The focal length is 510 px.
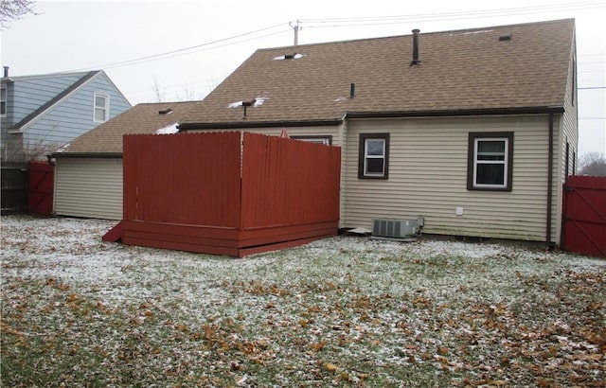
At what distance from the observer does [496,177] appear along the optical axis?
12.2 m

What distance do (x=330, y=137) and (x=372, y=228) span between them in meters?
2.69

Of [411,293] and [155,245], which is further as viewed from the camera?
[155,245]

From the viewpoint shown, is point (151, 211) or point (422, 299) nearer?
point (422, 299)

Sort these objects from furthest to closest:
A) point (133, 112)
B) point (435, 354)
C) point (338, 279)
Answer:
point (133, 112) > point (338, 279) > point (435, 354)

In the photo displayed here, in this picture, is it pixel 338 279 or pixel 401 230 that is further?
pixel 401 230

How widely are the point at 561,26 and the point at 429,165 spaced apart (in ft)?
19.1

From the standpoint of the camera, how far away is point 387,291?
705 centimetres

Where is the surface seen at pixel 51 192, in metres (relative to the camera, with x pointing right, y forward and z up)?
(-9.34, 18.83, 0.05)

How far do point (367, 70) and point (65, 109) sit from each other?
15.4 meters

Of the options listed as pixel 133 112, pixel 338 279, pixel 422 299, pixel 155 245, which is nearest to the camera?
pixel 422 299

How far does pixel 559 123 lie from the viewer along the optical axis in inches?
452

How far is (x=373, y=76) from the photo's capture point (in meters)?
14.9

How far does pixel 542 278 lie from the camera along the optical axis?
8000mm

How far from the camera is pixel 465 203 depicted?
491 inches

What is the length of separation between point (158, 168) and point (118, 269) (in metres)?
3.09

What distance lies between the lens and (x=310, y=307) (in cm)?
623

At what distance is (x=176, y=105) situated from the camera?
21344mm

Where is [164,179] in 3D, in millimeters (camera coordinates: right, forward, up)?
(-2960, 10812, 313)

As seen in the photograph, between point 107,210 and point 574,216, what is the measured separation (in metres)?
14.4

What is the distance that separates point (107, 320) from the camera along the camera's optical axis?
554 centimetres

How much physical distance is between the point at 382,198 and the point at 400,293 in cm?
666

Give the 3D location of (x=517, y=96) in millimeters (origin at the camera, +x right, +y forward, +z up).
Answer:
(5085, 12016, 2324)
